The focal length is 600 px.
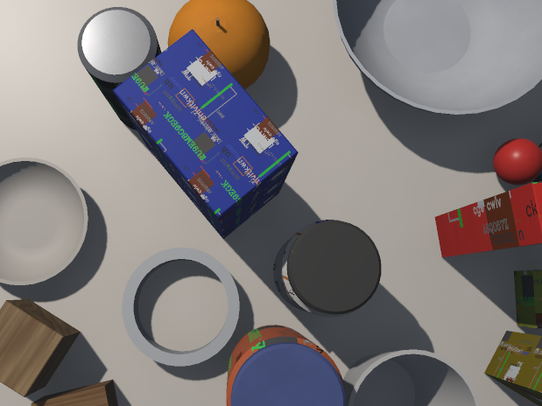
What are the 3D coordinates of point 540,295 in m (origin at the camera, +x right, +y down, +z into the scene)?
(0.216, 0.074, 0.490)

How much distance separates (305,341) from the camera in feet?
1.26

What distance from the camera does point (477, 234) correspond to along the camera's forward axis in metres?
0.44

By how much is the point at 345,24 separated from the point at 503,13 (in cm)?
14.8

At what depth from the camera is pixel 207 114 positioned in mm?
364

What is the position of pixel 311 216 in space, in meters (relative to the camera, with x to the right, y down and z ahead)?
(0.035, 0.012, 0.523)

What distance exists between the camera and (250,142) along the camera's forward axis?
1.192ft

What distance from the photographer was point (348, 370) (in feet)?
1.64

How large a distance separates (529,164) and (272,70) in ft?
0.76

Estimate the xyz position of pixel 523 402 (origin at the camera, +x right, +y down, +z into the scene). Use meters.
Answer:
(0.212, 0.168, 0.511)

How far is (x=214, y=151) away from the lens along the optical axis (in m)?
0.36

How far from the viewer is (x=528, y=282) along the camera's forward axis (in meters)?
0.50

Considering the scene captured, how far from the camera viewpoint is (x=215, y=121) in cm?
36.4

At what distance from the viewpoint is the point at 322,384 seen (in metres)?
0.36
